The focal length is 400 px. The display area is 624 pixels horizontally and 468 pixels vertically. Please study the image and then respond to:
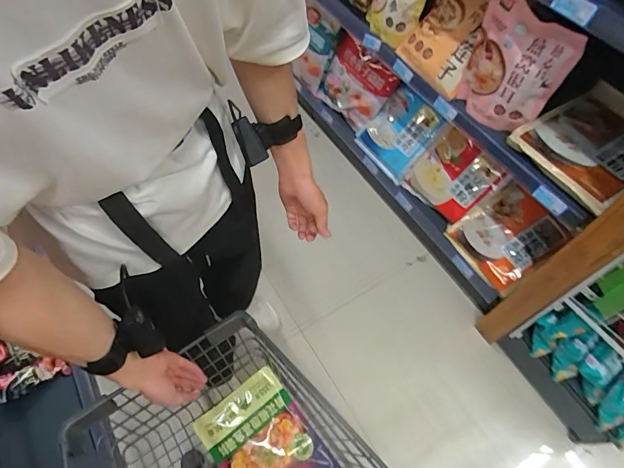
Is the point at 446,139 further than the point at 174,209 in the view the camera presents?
Yes

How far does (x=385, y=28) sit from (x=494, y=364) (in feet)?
3.975

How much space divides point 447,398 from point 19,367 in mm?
1362

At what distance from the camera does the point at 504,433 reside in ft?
4.178

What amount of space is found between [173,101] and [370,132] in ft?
4.381

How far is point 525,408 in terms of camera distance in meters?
1.287

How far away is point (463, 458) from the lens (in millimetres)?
1286

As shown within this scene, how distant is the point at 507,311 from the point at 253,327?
917mm

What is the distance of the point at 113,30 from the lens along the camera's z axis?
0.289m

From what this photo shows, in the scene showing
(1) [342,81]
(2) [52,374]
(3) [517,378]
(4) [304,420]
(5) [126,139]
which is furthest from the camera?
(1) [342,81]

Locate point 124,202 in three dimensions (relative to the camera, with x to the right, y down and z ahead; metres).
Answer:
(-0.227, -0.038, 0.483)

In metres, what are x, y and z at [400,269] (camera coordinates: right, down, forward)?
(0.368, 0.149, 1.650)

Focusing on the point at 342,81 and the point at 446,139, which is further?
the point at 342,81

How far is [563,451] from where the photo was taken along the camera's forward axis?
4.226ft

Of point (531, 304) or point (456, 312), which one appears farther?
point (456, 312)

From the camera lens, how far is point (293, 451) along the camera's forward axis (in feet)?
2.713

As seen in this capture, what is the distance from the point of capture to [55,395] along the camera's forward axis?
45.84 inches

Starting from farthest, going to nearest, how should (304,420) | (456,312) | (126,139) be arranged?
(456,312) > (304,420) > (126,139)

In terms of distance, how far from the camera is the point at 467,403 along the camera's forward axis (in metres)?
1.367

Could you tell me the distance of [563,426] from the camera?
1.308 metres

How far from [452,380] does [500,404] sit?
0.533ft

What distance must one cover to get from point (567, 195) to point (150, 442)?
1136 millimetres

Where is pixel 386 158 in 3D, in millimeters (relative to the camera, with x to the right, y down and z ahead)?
(301, -307, 1611)
